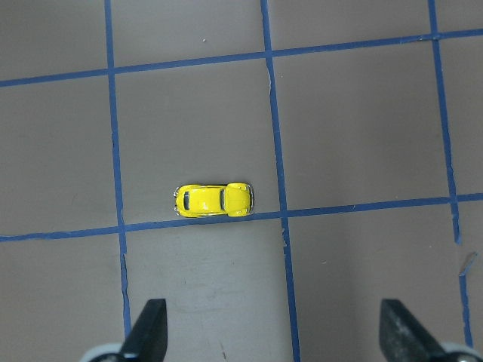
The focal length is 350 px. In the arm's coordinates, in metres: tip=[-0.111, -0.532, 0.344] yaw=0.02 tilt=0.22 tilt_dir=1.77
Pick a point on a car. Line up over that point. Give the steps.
Car: pixel (232, 199)
Spot straight below the gripper: (264, 245)
Error right in the picture ≈ -0.043 m
Error up in the picture ≈ 0.066 m
Picture right, in the arm's axes = (cos(yaw), sin(yaw)) = (cos(0.02), sin(0.02)) = (1.000, 0.020)
Picture up, in the arm's axes = (-sin(yaw), cos(yaw)) = (-0.020, 1.000)
Move = error right × picture right + error up × picture up = -0.043 × (1.000, 0.020) + 0.066 × (-0.020, 1.000) = (-0.044, 0.065) m
Target = tip + move = (-0.111, -0.532) + (-0.044, 0.065) = (-0.155, -0.467) m
Distance to move = √((-0.044)² + 0.065²) = 0.078 m
Lined up already (within 0.02 m)? 0.078 ≥ 0.02, so no
